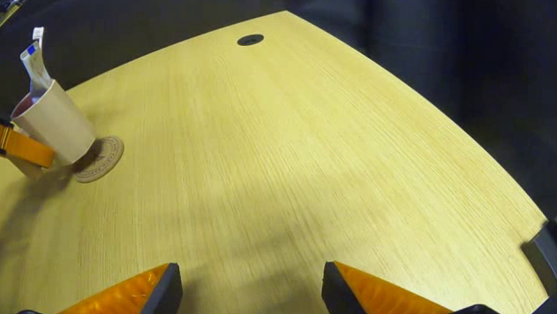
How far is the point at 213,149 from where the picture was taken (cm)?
30.7 cm
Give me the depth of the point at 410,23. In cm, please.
49.1 cm
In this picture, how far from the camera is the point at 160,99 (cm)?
41.5 cm
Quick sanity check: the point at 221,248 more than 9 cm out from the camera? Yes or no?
Yes
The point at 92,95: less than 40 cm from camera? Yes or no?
No
